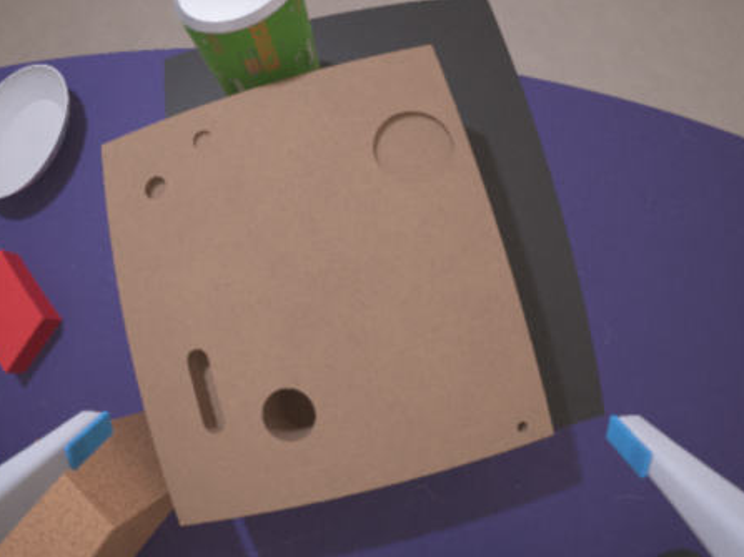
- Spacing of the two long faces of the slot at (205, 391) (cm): 1.2 cm
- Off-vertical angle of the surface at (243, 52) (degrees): 0°
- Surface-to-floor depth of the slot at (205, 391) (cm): 1.4 cm
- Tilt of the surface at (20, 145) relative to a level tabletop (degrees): 0°
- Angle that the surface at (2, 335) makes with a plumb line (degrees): 90°
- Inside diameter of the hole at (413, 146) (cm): 4.0 cm
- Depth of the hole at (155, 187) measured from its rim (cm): 0.6 cm
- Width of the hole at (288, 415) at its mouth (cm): 2.6 cm
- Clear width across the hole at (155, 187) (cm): 1.3 cm
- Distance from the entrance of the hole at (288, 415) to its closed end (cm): 4.2 cm
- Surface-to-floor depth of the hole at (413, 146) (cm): 0.4 cm
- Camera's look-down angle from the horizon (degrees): 83°
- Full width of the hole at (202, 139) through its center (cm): 1.1 cm
